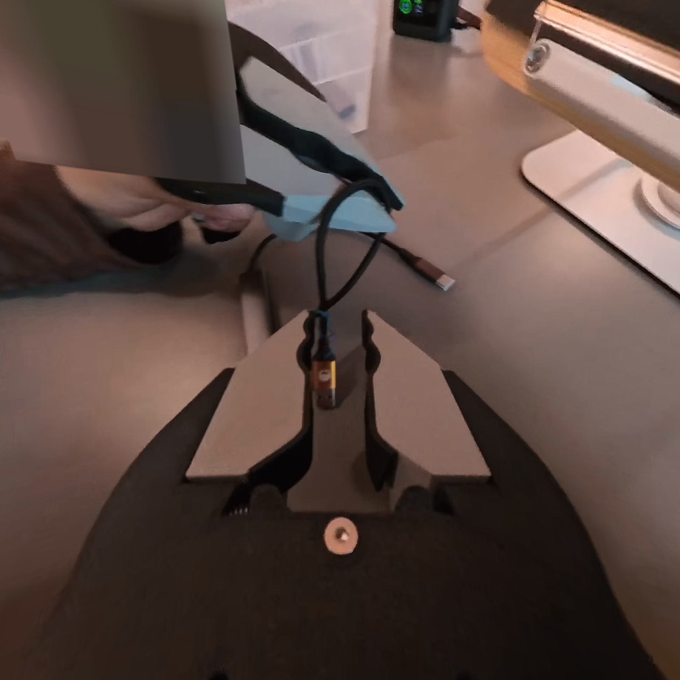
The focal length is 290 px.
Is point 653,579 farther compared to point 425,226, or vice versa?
point 425,226

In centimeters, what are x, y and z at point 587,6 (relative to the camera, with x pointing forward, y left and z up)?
(15.0, -13.0, 17.5)

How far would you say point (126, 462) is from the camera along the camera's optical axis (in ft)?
0.573

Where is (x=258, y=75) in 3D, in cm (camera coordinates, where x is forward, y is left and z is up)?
(13.8, 4.0, 12.8)

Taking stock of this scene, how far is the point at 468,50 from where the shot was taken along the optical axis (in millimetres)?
344

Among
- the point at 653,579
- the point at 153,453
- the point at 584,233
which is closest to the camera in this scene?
the point at 153,453

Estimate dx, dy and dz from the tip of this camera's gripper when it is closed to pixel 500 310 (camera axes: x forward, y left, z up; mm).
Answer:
(46, -112, 6)

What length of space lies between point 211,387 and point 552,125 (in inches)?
14.93

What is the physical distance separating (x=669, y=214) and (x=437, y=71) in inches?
11.08

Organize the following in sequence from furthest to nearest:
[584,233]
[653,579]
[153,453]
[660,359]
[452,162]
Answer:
[452,162] → [584,233] → [660,359] → [653,579] → [153,453]

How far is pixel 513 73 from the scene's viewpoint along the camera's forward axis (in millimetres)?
182

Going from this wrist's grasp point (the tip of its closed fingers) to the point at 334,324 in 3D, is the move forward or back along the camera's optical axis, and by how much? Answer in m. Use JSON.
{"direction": "forward", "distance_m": 0.051}

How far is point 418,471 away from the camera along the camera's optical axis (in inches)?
2.54

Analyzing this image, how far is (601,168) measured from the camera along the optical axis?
0.795 ft

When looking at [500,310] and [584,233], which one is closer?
[500,310]

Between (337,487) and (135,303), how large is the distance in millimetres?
204

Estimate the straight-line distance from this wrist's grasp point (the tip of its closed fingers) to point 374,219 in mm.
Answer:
54

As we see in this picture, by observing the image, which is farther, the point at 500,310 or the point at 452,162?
the point at 452,162

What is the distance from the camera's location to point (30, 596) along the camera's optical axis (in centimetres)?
14.9

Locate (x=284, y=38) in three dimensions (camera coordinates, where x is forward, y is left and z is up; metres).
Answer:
(0.209, 0.041, 0.221)

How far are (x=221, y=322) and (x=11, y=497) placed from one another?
0.158m

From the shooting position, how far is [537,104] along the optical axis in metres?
0.290

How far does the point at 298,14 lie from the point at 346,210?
0.174m

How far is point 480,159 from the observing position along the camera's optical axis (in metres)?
0.263

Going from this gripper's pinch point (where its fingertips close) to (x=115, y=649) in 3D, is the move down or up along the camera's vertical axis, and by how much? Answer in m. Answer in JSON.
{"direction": "down", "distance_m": 0.056}

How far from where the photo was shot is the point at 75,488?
17.0 centimetres

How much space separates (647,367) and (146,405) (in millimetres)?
318
